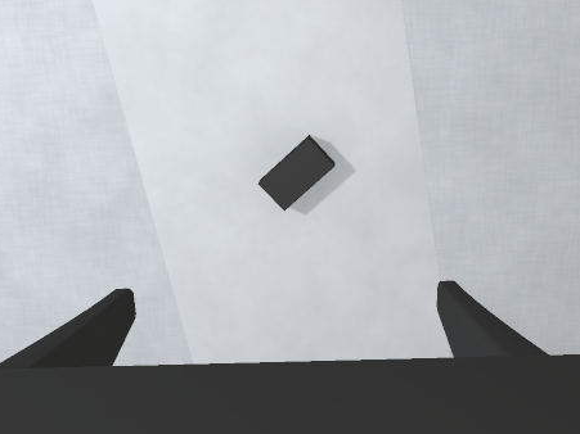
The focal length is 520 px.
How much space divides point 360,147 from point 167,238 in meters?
0.168

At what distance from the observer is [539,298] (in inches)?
16.36

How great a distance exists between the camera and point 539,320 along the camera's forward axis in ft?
1.382

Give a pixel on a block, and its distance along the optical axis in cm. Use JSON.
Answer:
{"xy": [296, 172], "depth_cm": 38.2}

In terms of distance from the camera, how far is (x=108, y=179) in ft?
1.341

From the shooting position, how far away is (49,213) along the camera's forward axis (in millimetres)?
421

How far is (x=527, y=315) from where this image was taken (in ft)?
1.380

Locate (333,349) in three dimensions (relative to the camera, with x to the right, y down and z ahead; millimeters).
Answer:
(37, 111, 441)

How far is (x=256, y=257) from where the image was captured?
1.379 ft

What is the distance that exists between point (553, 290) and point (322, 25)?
0.911 ft

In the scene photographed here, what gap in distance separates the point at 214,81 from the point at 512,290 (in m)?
0.286

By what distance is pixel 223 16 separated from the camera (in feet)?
1.203

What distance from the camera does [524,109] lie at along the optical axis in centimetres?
37.2

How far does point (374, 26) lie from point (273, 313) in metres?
0.238

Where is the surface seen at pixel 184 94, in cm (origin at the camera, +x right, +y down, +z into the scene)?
(-7.7, -9.0, 38.5)
